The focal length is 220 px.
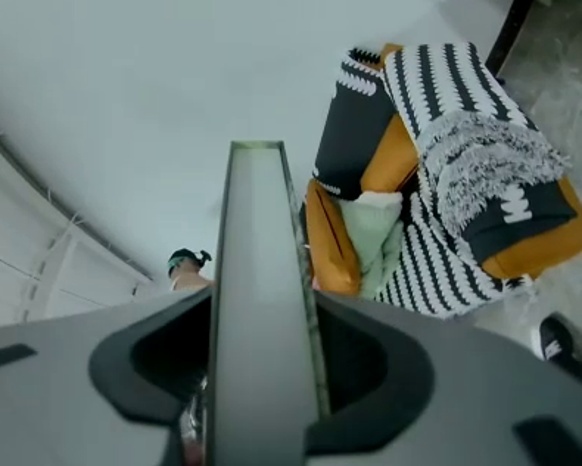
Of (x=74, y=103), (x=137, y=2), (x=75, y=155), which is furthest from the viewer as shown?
(x=75, y=155)

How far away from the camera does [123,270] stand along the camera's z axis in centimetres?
270.9

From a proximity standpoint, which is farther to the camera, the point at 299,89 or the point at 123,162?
the point at 123,162

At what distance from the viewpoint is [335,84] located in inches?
25.53

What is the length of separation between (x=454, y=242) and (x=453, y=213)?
0.236 metres

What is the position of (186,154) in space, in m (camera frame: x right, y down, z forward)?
(-0.498, -0.365, 0.943)

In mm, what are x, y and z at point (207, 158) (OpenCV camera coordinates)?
(-402, -349, 975)

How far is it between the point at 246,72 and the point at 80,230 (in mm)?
2290

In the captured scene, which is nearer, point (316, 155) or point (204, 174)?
point (316, 155)

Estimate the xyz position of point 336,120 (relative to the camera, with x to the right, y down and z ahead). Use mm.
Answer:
(168, -388, 713)

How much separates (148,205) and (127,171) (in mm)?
357

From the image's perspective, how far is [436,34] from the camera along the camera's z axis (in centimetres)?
46.8

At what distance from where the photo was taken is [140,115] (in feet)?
2.391

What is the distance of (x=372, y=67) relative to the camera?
21.03 inches

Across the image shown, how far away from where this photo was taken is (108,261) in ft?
8.135

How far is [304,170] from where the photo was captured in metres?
1.046

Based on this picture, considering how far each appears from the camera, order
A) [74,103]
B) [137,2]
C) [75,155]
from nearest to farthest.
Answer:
1. [137,2]
2. [74,103]
3. [75,155]

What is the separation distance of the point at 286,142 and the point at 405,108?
21.55 inches

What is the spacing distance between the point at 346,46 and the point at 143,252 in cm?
269.2

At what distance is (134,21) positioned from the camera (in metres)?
0.393

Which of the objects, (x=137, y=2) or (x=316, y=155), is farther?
(x=316, y=155)

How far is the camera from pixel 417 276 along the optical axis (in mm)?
677

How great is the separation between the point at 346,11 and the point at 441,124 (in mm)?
447
